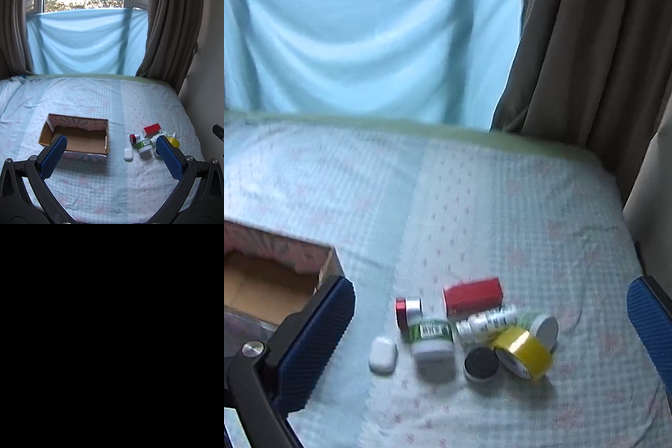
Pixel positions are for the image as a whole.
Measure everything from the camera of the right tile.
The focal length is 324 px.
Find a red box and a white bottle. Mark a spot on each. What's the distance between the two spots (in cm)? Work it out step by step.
Red box: at (473, 295), depth: about 52.1 cm
White bottle: at (489, 320), depth: about 48.3 cm
Offset across the image: about 4.0 cm
Depth offset = 52.1 - 48.3 = 3.8 cm
Straight-line distance = sqrt(offset across the image^2 + depth offset^2) = sqrt(4.0^2 + 3.8^2) = 5.5 cm
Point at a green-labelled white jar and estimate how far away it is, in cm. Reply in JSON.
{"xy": [432, 338], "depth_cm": 43.5}
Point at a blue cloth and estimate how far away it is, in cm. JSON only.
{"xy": [352, 17], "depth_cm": 90.6}
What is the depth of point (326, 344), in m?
0.084
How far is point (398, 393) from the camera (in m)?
0.409
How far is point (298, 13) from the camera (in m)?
0.877
